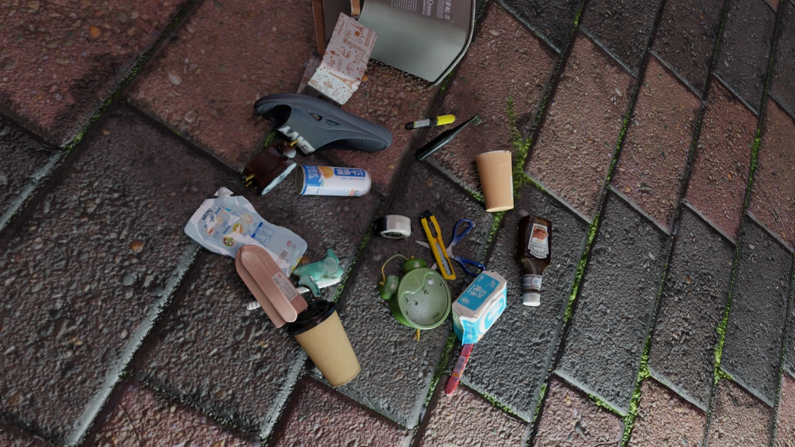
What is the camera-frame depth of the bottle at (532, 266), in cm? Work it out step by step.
Edges: (535, 215), (532, 306)
True size across the line of sight ≈ 19.9 cm
Apparent size = √((535 - 532)² + (306 - 215)²) = 91 px
Focal length ≈ 570 px
Distance = focal length · true size / apparent size = 570 · 19.9 / 91 = 124.6 cm
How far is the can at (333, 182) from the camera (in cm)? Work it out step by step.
Edges: (296, 180), (371, 182)
True size across the line of sight ≈ 14.1 cm
Apparent size = √((371 - 296)² + (182 - 180)²) = 75 px
Distance = focal length · true size / apparent size = 570 · 14.1 / 75 = 107.2 cm
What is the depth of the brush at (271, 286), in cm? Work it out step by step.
Edges: (241, 246), (295, 320)
True size across the line of sight ≈ 15.0 cm
Apparent size = √((295 - 241)² + (320 - 246)²) = 92 px
Distance = focal length · true size / apparent size = 570 · 15.0 / 92 = 92.9 cm
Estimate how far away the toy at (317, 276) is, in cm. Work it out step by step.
Edges: (299, 285), (338, 258)
True size across the line of sight ≈ 8.4 cm
Apparent size = √((338 - 299)² + (285 - 258)²) = 47 px
Distance = focal length · true size / apparent size = 570 · 8.4 / 47 = 101.9 cm
